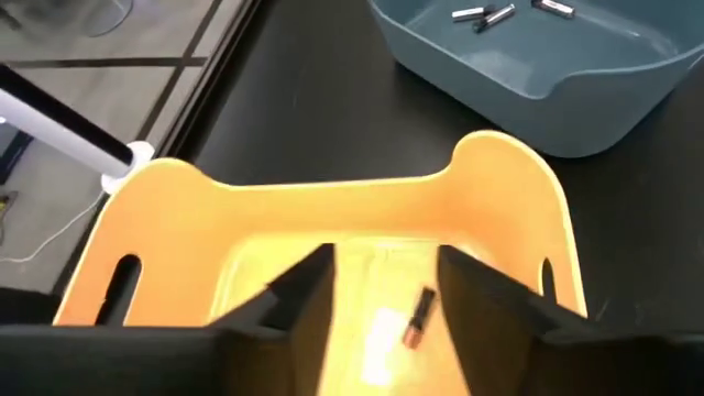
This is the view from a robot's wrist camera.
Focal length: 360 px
What is the depth separation between the dark battery near (418, 319) and the spot at (323, 176), the farther of the two? Tell me briefly. -> Close to 12.4 cm.
Let me know the depth of the spot at (81, 88). Tell me briefly. -> Looks like 231.2 cm.
How do the spot at (207, 77) and the spot at (664, 75) compare, which is closer to the camera? Tell me briefly. -> The spot at (664, 75) is nearer.
Compute the depth of the spot at (516, 78) in camera coordinates. Tell me briefly. -> 36.3 cm, roughly.
Check whether the distance from the camera to the spot at (73, 221) exceeds 80 cm. Yes or no? -> yes
Say the depth of the spot at (360, 308). Tell me briefly. -> Looks like 27.2 cm.
